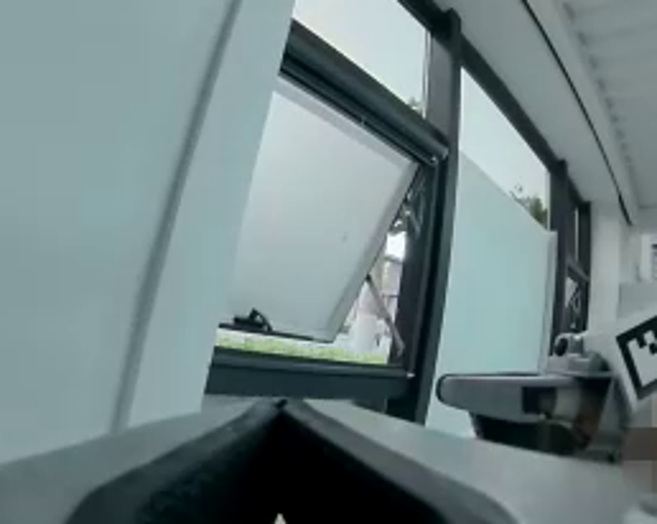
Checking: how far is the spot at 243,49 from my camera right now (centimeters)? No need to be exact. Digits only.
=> 49
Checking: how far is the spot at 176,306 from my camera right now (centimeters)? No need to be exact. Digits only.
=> 44
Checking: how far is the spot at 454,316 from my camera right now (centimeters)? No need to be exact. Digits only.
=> 153
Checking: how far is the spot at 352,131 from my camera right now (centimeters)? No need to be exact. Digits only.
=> 122
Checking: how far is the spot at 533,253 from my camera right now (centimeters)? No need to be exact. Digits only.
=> 222
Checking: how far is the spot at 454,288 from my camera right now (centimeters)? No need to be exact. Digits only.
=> 153
